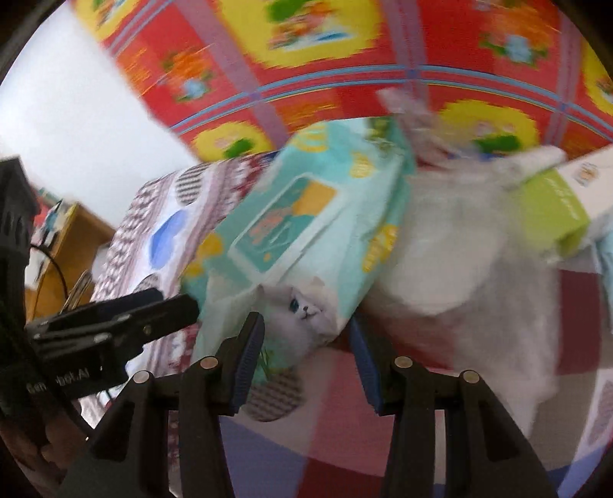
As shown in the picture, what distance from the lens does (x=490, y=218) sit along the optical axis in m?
0.136

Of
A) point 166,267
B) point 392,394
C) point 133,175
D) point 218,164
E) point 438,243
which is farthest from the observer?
point 133,175

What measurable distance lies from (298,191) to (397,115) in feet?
0.368

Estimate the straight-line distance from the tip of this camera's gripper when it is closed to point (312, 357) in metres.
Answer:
0.034

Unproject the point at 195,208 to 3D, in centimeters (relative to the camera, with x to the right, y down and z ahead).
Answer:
(-13.7, -6.0, 26.3)

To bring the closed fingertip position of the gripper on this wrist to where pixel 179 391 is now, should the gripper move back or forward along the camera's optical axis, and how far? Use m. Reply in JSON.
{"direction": "back", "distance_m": 0.066}

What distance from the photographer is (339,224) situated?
5.27 inches

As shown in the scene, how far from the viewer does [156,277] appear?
23.9 centimetres

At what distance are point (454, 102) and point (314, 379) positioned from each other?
232 millimetres

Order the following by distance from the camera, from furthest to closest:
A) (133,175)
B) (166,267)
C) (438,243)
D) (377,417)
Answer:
(133,175) > (166,267) > (438,243) > (377,417)

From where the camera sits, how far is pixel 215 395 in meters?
0.065

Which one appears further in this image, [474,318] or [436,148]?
[436,148]

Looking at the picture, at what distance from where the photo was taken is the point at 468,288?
126mm

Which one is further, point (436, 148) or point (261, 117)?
point (261, 117)

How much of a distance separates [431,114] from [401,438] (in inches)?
8.40

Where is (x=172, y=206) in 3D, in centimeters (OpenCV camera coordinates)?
(-18.9, -7.2, 28.8)

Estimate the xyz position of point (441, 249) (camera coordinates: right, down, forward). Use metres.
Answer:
(0.093, -0.006, 0.144)

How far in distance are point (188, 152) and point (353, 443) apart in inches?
14.40

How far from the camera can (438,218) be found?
154 mm

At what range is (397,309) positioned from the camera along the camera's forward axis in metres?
0.138

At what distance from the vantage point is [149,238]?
28.2cm

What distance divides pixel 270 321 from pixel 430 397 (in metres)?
0.092

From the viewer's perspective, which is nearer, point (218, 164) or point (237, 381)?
point (237, 381)

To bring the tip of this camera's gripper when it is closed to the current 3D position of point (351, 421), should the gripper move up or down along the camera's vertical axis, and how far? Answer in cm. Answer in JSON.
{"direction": "down", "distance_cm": 6.5}

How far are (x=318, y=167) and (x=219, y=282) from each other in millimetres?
110

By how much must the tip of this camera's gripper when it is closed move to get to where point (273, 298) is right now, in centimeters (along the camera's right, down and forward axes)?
(-2.0, -1.3, 0.3)

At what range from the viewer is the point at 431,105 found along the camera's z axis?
14.3 centimetres
